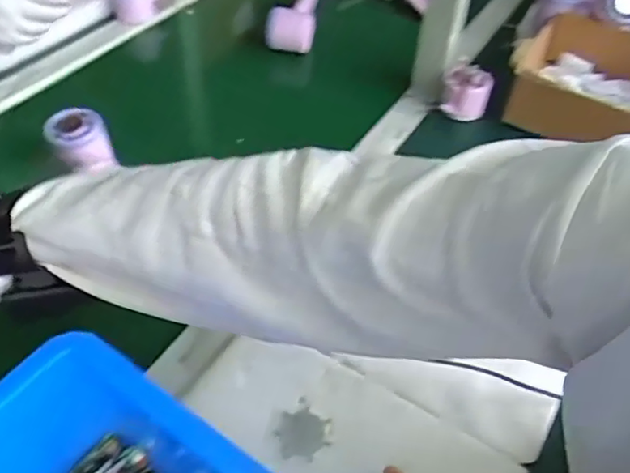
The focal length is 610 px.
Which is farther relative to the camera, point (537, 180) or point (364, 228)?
point (364, 228)

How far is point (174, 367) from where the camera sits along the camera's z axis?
50.6 centimetres

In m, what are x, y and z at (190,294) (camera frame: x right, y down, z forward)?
(-0.082, 0.038, 0.403)

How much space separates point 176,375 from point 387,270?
25.0cm

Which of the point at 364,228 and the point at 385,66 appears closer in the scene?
the point at 364,228

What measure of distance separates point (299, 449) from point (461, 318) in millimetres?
182

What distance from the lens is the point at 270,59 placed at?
33.74 inches

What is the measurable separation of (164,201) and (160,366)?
19.3 centimetres

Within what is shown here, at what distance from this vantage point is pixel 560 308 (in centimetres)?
29.1

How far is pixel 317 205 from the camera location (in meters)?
0.347

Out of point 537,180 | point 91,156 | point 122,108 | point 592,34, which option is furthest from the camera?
point 122,108

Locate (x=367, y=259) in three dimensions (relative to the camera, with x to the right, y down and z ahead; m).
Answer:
(0.029, 0.013, 0.333)

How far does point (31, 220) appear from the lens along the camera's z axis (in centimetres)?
40.4

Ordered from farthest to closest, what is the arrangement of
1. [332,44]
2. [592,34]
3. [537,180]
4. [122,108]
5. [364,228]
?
[332,44], [122,108], [592,34], [364,228], [537,180]

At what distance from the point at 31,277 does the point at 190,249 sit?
0.137 m

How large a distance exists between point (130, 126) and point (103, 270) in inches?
21.41

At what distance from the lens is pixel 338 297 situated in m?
0.362

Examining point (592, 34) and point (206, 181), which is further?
point (592, 34)

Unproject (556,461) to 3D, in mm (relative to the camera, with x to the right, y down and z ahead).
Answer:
(179, 167, 451)

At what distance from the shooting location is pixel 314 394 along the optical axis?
1.560 feet

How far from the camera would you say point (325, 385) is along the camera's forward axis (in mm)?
479

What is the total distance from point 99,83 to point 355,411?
2.039 ft

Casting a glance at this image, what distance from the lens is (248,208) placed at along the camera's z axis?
14.13 inches
